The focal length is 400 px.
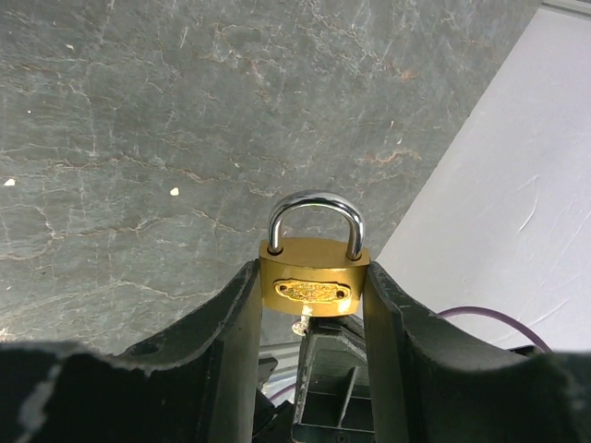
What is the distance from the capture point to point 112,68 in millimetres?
212

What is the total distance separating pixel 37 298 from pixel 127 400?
24.8 centimetres

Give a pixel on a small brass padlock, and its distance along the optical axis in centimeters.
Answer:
(313,287), 14.2 centimeters

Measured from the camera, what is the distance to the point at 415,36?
407 millimetres

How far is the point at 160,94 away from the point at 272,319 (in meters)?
0.337

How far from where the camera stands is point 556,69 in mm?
649

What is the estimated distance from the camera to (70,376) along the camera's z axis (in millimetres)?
36

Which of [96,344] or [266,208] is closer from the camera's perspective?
[96,344]

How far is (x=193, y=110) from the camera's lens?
0.261 metres

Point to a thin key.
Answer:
(302, 325)

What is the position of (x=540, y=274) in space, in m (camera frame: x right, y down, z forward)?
(0.386, 0.084, 0.604)

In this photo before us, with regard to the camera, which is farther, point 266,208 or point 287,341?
point 287,341

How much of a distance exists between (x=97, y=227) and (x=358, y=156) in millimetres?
289

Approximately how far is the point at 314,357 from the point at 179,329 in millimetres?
100

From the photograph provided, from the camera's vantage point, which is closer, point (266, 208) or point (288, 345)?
point (266, 208)

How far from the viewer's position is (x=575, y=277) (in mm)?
581

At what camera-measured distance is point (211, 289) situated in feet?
1.237

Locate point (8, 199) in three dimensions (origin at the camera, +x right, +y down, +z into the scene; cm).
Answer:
(-14.5, -1.1, 21.0)

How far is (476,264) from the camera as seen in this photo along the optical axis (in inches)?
25.56
